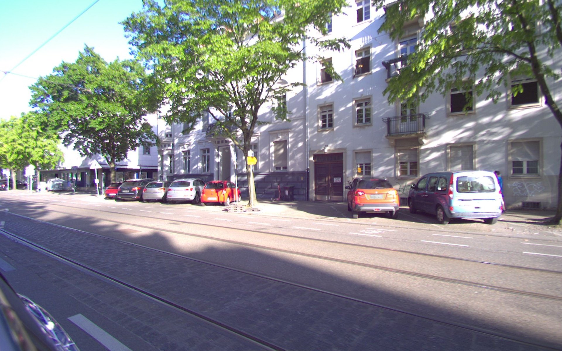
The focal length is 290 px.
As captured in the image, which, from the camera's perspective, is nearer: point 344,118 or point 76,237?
point 76,237

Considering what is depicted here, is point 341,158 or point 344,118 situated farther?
point 341,158

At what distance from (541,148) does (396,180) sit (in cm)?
619

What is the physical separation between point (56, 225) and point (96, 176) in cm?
4146

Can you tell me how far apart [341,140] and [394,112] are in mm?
3495

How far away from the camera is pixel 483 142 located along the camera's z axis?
13934 millimetres

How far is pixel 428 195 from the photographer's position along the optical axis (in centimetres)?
1096

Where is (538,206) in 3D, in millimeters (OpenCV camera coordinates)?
(11466, 1386, 12809)

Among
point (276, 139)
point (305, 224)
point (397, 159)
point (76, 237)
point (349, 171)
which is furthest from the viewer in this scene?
point (276, 139)

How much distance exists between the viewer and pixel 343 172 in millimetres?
18550

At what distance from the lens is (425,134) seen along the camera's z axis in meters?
14.9

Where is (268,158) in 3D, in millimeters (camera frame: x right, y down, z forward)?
(-629, -1156, 21946)

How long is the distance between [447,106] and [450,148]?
2.08 metres

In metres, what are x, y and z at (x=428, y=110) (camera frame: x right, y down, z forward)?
(8.02, -3.29, 15.41)

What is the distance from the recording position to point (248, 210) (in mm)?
15781

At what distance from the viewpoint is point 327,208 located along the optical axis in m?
15.9

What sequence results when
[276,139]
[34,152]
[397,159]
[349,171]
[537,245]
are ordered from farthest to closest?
[34,152]
[276,139]
[349,171]
[397,159]
[537,245]

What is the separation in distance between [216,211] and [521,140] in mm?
15099

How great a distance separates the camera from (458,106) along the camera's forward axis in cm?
1849

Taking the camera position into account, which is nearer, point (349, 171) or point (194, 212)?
point (194, 212)

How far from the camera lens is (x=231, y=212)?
14803mm

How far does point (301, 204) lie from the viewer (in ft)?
61.5

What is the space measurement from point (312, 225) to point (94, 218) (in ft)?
31.1
